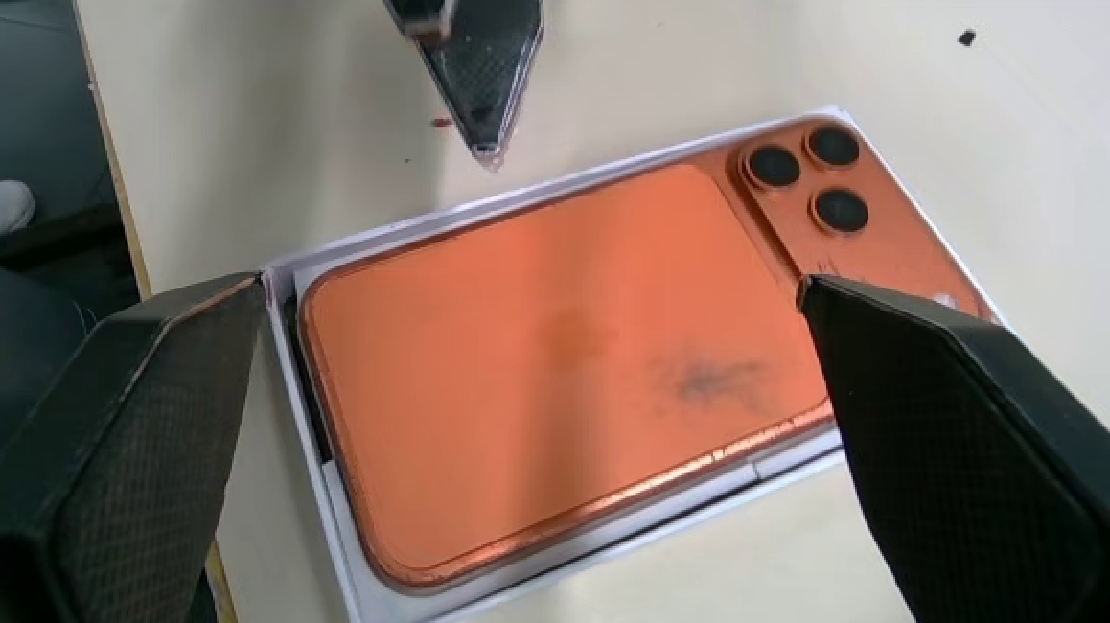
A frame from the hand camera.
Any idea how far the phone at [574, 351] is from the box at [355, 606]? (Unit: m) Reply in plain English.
The vector from the phone at [574, 351] to the box at [355, 606] has a length of 0.077 meters.

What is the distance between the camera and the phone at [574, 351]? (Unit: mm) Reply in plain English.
The estimated depth of the phone at [574, 351] from the camera is 191 millimeters.

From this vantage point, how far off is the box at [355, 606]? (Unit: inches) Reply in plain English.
The depth of the box at [355, 606] is 6.5 inches.

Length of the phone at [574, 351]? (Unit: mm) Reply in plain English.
Measured along its longest side, the phone at [574, 351] is about 175 millimeters.

